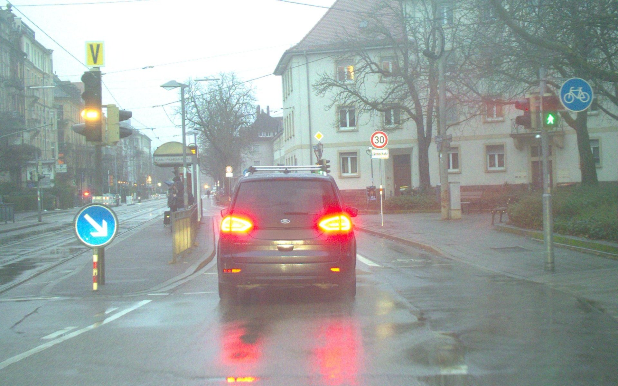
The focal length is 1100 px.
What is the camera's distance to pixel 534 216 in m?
28.0

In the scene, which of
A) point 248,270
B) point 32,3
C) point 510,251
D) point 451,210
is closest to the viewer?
point 248,270

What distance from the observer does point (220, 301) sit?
16.1 m

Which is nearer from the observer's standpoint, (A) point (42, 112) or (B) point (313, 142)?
(A) point (42, 112)

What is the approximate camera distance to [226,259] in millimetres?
13608

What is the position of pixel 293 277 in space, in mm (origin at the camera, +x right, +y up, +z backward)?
(-165, -1077, -13507)

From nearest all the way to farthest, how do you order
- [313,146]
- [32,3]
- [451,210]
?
[32,3], [451,210], [313,146]

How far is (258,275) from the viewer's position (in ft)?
45.0

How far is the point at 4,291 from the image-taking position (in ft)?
52.4

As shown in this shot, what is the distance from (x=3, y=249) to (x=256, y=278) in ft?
13.9

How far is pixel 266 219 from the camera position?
13593 mm

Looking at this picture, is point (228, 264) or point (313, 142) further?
point (313, 142)

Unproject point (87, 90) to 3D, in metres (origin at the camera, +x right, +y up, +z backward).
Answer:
(-3.26, 1.46, -16.37)

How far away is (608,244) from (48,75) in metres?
11.4

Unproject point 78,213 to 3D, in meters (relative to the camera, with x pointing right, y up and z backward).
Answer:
(-3.31, -0.35, -16.01)

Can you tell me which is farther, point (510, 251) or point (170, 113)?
point (510, 251)

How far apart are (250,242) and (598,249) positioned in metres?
10.6

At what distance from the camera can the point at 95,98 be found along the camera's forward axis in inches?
661

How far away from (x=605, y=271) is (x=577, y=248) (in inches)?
154

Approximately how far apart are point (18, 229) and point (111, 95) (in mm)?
2550

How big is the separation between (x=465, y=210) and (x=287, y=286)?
25769 mm

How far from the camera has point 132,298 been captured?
52.6 ft

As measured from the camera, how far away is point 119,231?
16.1m
